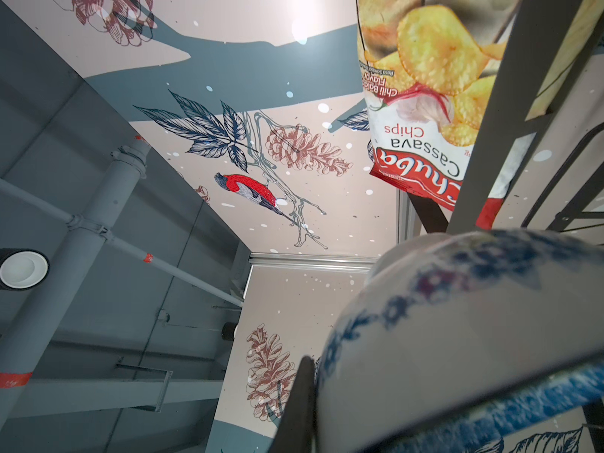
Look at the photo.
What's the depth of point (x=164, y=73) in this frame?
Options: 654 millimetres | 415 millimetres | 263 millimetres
415 millimetres
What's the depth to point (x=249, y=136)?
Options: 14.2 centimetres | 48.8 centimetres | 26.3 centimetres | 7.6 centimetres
48.8 centimetres
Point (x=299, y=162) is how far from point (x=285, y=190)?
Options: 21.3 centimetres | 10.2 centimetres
10.2 centimetres
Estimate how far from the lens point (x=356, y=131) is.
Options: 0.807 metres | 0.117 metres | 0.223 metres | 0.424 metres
0.424 metres
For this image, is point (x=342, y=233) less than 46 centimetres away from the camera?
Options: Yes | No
No
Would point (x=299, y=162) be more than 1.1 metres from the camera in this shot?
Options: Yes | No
No
